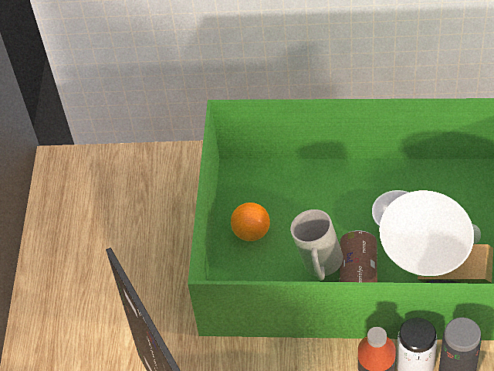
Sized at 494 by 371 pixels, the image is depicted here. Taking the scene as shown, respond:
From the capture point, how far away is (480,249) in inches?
75.97

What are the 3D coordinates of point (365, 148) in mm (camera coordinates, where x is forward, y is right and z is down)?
(2186, 226, -70)

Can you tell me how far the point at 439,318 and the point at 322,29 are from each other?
75.8 centimetres

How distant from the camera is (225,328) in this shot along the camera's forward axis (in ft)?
6.490

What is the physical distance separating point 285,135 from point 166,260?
327 mm

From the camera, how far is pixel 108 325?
6.664ft

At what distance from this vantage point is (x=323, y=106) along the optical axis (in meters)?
2.095

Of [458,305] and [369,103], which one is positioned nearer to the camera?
[458,305]

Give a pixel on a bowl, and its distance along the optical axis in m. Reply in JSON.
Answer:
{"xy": [426, 233], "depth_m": 1.973}

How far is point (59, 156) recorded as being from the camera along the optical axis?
2277 mm

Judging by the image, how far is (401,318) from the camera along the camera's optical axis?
1.914 m

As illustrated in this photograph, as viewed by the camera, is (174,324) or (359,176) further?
(359,176)

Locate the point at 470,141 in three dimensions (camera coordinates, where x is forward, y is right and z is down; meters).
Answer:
(2.148, 0.419, -0.083)

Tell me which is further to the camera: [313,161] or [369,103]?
[313,161]

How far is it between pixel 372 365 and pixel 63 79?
108.1 cm

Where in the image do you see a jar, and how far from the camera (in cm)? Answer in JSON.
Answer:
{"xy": [460, 345], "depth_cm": 179.3}

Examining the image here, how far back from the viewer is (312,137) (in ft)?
7.112

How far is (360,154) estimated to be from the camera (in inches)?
86.67

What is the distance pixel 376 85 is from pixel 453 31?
225mm
